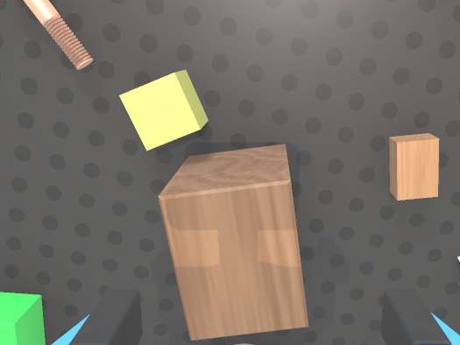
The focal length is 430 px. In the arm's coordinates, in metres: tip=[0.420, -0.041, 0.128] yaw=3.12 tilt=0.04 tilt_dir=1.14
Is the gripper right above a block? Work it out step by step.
Block: at (235, 242)
Spot straight below the gripper: (265, 227)
Gap right in the picture ≈ -0.014 m
Gap up in the picture ≈ -0.007 m
Picture right, in the arm's axes = (cos(yaw), sin(yaw)) = (cos(3.12), sin(3.12)) = (-1.000, 0.022)
Picture up, in the arm's axes = (-sin(yaw), cos(yaw)) = (-0.022, -1.000)
Move = gap right × picture right + gap up × picture up = -0.014 × (-1.000, 0.022) + (-0.007) × (-0.022, -1.000) = (0.014, 0.007) m
Goal = tip + move = (0.420, -0.041) + (0.014, 0.007) = (0.434, -0.034) m
Distance to move = √(0.014² + 0.007²) = 0.016 m
Lined up (within 0.02 m)? 0.016 < 0.02, so yes
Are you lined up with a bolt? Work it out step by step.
Bolt: at (46, 15)
Spot straight below the gripper: (265, 227)
Gap right in the picture ≈ -0.108 m
Gap up in the picture ≈ 0.086 m
Picture right, in the arm's axes = (cos(yaw), sin(yaw)) = (cos(3.12), sin(3.12)) = (-1.000, 0.022)
Picture up, in the arm's axes = (-sin(yaw), cos(yaw)) = (-0.022, -1.000)
Move = gap right × picture right + gap up × picture up = -0.108 × (-1.000, 0.022) + 0.086 × (-0.022, -1.000) = (0.106, -0.088) m
Goal = tip + move = (0.420, -0.041) + (0.106, -0.088) = (0.526, -0.129) m
Distance to move = √(0.106² + (-0.088)²) = 0.138 m
Lined up (within 0.02 m)? 0.138 ≥ 0.02, so no
